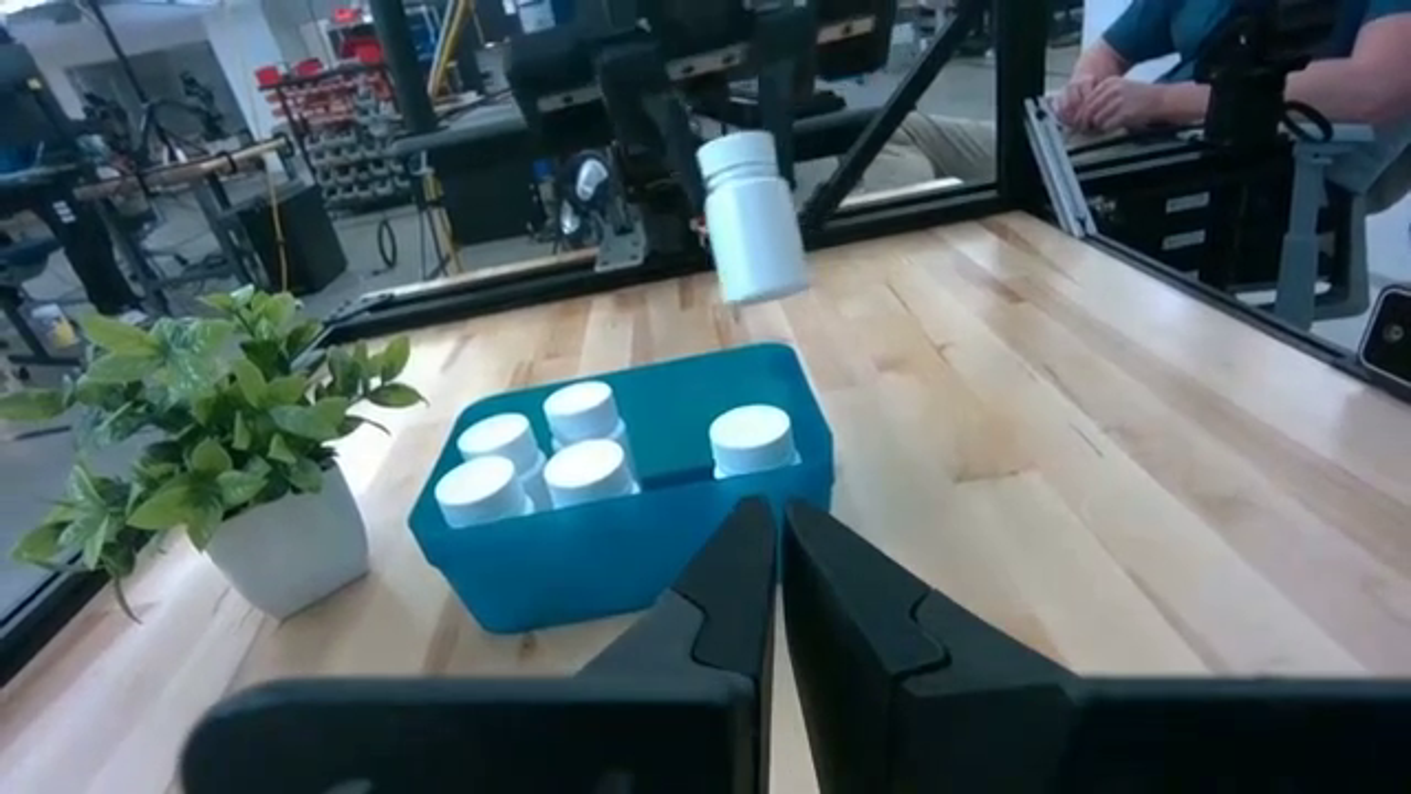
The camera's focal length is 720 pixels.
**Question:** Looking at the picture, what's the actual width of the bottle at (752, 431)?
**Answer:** 3.4 cm

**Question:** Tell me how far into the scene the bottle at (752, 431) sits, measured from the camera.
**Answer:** 31.0 cm

